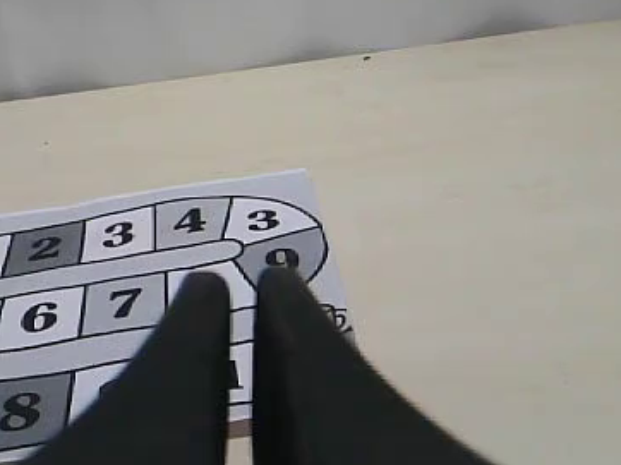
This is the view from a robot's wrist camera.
(1) depth of point (498, 40)
Measure in mm.
Solution: About 731 millimetres
(2) Depth check: is point (337, 270) in front of point (129, 96) from the camera's point of view? True or false?
Solution: True
(3) Distance of point (162, 117) from the lens in mm?
Solution: About 648 millimetres
(4) In this image, is point (405, 218) over 1000 millimetres away from the camera? True or false?
Solution: False
(5) is point (119, 253) further away than 1000 millimetres from cam
True or false?
Solution: False
